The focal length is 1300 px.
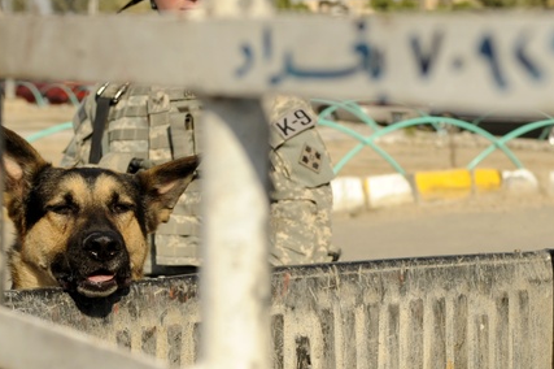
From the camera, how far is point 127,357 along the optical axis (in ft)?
4.08

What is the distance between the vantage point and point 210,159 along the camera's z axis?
1.17 metres

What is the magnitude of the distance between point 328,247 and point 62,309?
1685 millimetres

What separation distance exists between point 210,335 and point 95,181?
3147mm

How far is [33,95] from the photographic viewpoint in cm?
3260

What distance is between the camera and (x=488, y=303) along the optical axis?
3.34 meters

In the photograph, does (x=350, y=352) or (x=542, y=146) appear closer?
(x=350, y=352)

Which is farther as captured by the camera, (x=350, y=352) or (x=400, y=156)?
(x=400, y=156)

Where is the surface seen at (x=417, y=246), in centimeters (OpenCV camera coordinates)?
(132, 58, 1220)

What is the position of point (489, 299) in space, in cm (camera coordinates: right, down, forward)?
(55, 30, 335)

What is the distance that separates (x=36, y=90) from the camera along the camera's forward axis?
2961cm

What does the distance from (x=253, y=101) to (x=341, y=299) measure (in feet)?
6.75

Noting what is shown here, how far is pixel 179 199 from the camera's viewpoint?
4645 mm

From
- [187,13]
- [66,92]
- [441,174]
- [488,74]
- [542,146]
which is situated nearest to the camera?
[488,74]

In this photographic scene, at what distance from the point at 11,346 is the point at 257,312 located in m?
0.37

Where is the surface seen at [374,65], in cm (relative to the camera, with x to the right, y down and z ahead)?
(7, -9, 100)

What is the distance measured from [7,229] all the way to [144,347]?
146cm

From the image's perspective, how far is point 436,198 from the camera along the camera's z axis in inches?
588

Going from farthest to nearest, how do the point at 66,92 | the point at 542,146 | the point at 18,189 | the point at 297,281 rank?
1. the point at 66,92
2. the point at 542,146
3. the point at 18,189
4. the point at 297,281

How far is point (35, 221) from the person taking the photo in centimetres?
427

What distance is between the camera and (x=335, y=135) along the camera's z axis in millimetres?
23032

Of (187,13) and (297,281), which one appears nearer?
(187,13)

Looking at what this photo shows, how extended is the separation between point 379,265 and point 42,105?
87.8 feet
